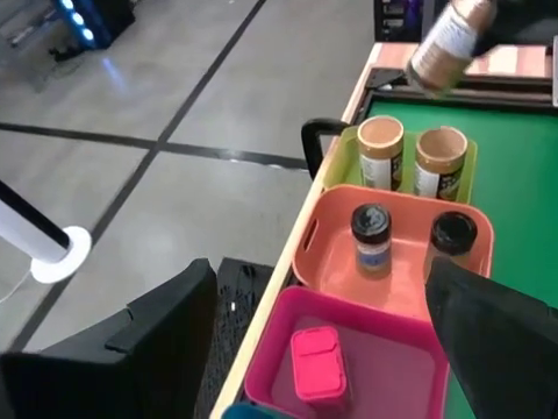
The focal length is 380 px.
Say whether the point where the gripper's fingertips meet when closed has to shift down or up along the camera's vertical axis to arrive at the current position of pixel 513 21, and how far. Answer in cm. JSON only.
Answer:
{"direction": "up", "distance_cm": 18.4}

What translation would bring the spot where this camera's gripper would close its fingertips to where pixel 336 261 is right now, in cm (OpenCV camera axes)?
(6.6, 5.0, 40.0)

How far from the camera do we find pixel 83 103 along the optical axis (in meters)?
2.62

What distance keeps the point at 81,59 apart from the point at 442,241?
133.43 inches

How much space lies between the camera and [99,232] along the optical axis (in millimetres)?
1856

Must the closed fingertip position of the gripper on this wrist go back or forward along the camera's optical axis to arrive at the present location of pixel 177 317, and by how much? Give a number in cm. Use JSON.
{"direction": "back", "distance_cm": 3.5}

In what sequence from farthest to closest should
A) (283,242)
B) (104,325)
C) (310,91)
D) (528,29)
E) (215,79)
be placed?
(215,79), (310,91), (283,242), (528,29), (104,325)

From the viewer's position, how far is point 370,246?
1.374 feet

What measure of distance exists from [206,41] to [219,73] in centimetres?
47.5

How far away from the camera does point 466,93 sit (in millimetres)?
629

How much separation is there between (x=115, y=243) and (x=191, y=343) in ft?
6.15

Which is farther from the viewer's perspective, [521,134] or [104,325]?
[521,134]

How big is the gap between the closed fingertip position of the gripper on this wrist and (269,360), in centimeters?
33.5

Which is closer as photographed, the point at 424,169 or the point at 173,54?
the point at 424,169

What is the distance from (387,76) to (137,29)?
3.06 m

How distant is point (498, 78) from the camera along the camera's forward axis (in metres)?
0.63

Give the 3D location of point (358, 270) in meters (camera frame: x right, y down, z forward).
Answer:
(0.103, 0.079, 0.485)

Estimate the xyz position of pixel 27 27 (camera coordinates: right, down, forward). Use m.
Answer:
(-1.858, -1.343, 2.797)

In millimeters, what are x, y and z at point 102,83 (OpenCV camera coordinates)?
(-1264, -906, 2719)

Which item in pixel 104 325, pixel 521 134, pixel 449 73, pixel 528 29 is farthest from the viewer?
pixel 521 134

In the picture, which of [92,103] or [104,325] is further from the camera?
[92,103]

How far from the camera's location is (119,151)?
86.67 inches

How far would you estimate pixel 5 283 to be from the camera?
5.949 ft

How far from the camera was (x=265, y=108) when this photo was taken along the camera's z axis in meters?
2.15

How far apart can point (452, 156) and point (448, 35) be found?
0.439 feet

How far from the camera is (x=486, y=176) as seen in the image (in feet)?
1.77

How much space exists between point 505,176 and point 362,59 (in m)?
1.88
